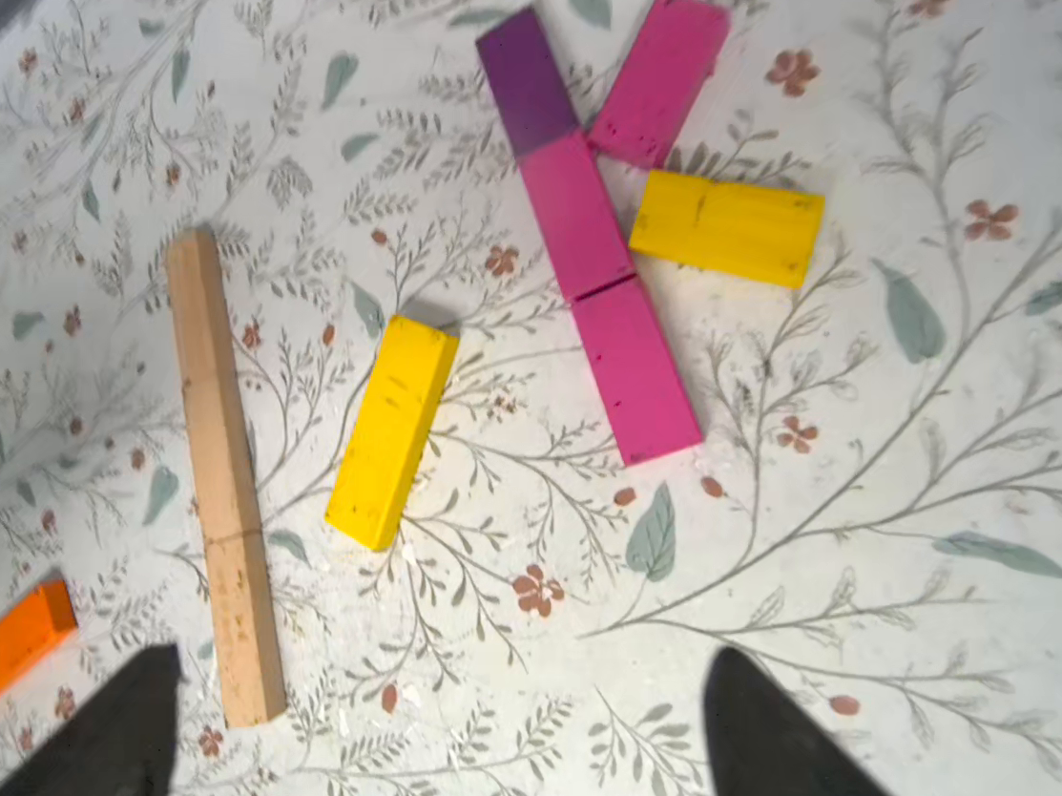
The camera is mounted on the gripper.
Q: Which direction, left or right, is a sideways-moving arm going if it passes over the orange block at (13, 645) before the purple block at (525, 78)?
A: right
Q: In the camera view, does sliding the slanted pink block at (659, 78) toward the loose yellow block at (390, 430) mean moving it left or right?
A: left
Q: Sweeping your eyes across this photo in one direction, from which side, left or right, should you start so that the loose yellow block at (390, 430) is seen before the orange block at (13, 645)?
A: right
